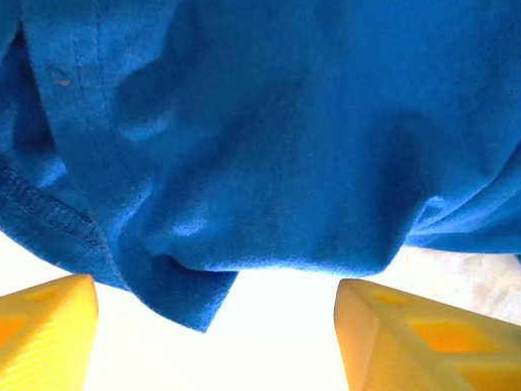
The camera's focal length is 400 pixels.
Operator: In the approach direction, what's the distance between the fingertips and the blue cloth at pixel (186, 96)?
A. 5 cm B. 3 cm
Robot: A
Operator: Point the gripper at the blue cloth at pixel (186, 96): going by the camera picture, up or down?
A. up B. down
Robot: A
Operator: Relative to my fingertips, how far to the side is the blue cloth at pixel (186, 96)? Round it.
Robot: 1 cm to the left.
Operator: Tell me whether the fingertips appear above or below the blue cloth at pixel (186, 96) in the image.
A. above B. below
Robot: B
